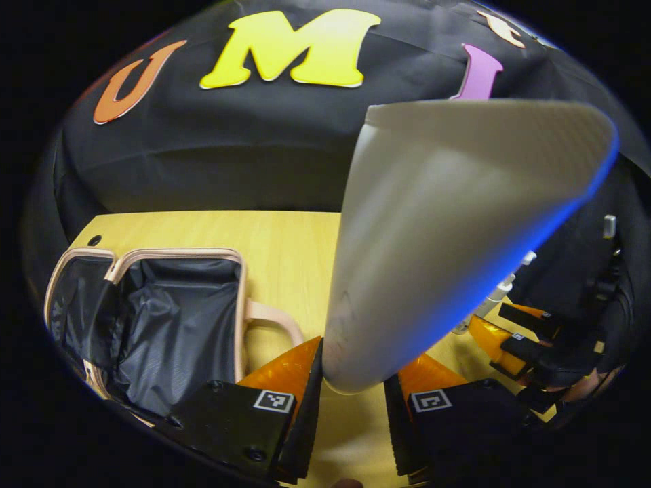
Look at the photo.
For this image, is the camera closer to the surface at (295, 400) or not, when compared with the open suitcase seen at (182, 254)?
Yes.
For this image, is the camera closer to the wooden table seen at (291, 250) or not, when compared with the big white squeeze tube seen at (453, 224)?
No.
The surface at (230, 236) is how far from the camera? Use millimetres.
About 416 mm from the camera.
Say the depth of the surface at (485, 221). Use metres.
About 0.030 m from the camera.
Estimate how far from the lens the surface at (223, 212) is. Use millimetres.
The camera is 470 mm from the surface at (223, 212).
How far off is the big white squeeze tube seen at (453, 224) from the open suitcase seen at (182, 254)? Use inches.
Best guess: 13.3 in.
